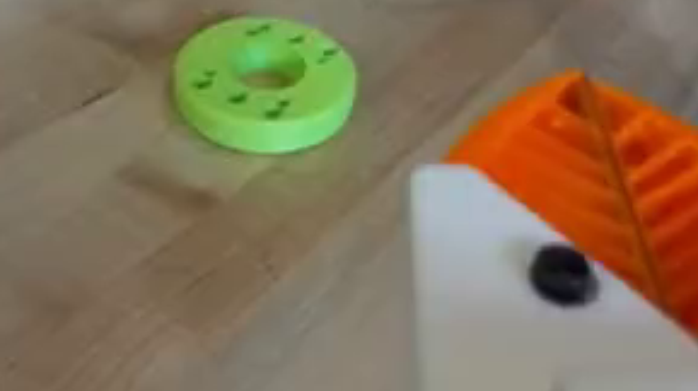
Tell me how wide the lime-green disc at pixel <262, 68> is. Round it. Something like 9cm.
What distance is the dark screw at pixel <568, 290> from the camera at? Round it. It's about 11cm away.
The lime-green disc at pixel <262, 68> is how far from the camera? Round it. Maybe 45cm.
